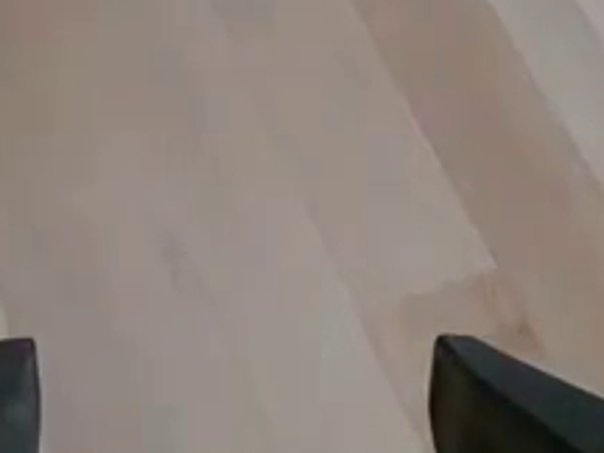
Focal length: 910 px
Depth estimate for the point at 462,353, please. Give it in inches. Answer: 4.1 in.
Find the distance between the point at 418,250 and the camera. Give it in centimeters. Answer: 27.2 cm.
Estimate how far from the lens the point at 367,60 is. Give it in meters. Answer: 0.298 m.
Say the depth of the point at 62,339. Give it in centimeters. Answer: 23.0 cm.
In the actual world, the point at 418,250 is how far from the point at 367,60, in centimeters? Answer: 6.6 cm.
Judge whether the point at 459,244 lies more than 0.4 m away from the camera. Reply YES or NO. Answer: NO.
